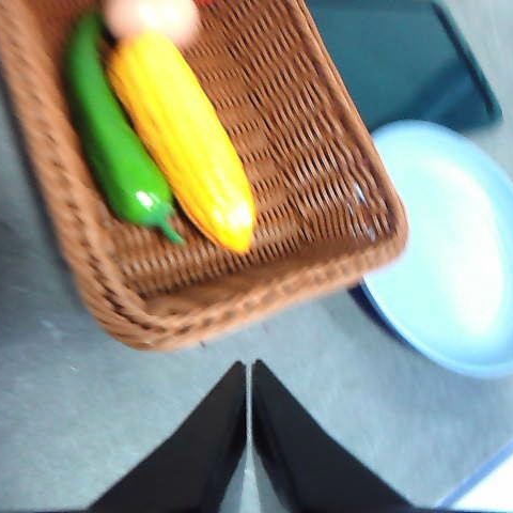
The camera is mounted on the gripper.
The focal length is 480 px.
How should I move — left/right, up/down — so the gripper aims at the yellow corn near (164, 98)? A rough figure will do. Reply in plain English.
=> The alignment correction needed for the yellow corn in the end effector's frame is 49 mm left and 59 mm up.
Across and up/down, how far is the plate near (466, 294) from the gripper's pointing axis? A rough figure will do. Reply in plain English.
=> To center the plate near (466, 294) on the tool axis, the gripper moves 174 mm right and 95 mm down.
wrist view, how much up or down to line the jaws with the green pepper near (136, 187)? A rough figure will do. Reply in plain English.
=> The end-effector-frame vertical offset from the gripper line to the green pepper comes out to 14 mm up.
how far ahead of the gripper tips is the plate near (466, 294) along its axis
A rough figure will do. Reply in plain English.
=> The along-axis distance from the fingertips to the plate works out to 253 mm.
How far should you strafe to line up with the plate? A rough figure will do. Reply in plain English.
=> Measured left/right from the fingertips, the plate sits 174 mm right.
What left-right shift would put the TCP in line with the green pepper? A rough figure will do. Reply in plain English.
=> Taken left-right from the claw, the green pepper is located 62 mm left.
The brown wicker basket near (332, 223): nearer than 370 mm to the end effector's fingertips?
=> yes
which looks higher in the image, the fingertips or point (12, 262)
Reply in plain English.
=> In the image, point (12, 262) appears higher than the fingertips.
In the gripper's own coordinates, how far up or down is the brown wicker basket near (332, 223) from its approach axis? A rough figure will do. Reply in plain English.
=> The TCP, moving up or down in the tool frame to center on the brown wicker basket near (332, 223), needs to go 22 mm down.
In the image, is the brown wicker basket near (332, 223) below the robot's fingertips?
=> No.
